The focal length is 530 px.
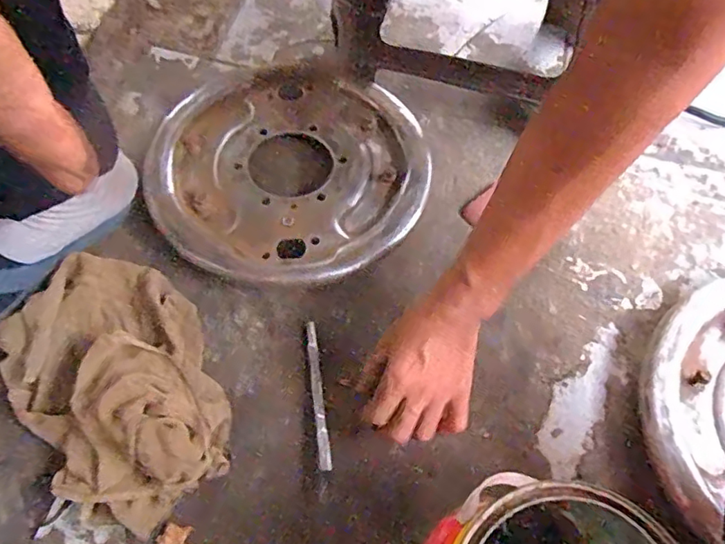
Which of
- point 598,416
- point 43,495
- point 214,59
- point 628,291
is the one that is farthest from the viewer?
point 214,59

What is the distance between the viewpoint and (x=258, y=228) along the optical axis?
1.772 ft

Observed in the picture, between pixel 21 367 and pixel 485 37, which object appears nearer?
pixel 21 367

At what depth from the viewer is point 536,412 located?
1.653 ft

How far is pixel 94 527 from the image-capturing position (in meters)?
0.435

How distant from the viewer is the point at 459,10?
75.2cm

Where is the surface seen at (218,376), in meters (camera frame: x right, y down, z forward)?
(-0.136, 0.099, 0.503)

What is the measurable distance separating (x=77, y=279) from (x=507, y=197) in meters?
0.408

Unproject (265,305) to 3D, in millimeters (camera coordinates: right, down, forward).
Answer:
(-99, 34, 544)

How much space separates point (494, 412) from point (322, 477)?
0.561 feet

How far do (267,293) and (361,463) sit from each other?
194mm

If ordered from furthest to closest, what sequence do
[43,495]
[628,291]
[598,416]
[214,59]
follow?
[214,59] → [628,291] → [598,416] → [43,495]

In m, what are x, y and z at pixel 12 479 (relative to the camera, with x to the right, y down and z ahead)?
(-0.295, 0.175, 0.449)

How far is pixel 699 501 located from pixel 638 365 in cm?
13.4

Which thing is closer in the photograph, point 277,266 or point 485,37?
point 277,266

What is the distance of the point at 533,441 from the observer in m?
0.489

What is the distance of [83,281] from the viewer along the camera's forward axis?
517 mm

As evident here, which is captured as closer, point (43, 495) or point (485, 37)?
point (43, 495)

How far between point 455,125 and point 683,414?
0.399 meters

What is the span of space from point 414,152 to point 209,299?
0.272 m

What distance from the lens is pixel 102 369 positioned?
0.453 m

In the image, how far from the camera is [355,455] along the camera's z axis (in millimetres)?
472

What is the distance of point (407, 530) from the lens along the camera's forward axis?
0.456 meters
